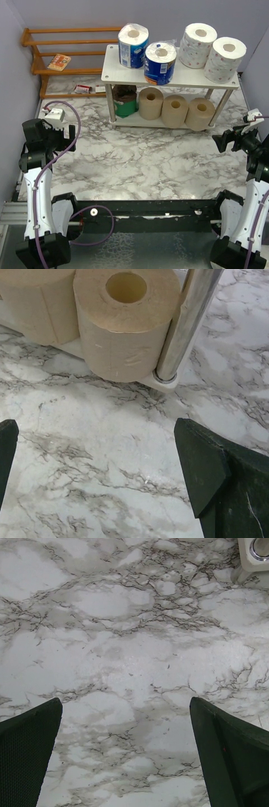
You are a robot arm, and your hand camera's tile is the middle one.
the silver shelf leg at 195,301 side relative to gripper (left/right) = right
the tan rolls at 124,310 distance along gripper axis (mm) = 140
the silver shelf leg at 195,301 offset from the jaw tips along pointing direction (mm) = 106
lateral correction for the tan rolls at 124,310 = right
